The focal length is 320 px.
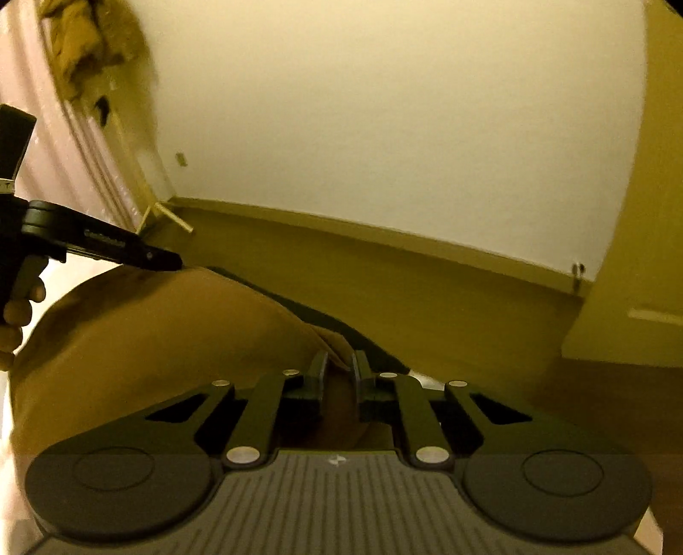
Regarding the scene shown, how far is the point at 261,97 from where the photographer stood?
104.3 cm

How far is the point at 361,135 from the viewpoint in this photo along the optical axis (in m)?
1.007

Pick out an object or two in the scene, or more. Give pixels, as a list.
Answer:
- tan-brown garment (170, 337)

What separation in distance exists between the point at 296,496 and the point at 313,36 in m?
1.139

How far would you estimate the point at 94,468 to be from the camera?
0.042 m

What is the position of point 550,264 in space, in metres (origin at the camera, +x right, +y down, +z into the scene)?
(0.757, -0.102, 0.989)

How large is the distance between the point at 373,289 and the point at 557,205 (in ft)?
2.356

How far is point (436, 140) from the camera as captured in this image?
2.948 ft

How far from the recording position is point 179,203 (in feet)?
5.890

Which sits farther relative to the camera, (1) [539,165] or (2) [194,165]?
(2) [194,165]

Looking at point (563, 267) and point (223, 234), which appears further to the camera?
point (223, 234)

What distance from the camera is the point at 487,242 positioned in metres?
1.073

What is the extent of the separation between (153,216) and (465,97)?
1.733 meters

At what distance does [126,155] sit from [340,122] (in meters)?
1.221

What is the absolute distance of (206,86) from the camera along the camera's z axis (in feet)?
3.567

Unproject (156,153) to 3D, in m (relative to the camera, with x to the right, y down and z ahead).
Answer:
(-1.102, -0.824, 1.550)

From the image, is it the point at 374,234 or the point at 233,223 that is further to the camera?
the point at 233,223

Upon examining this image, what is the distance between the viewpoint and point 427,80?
0.767 metres
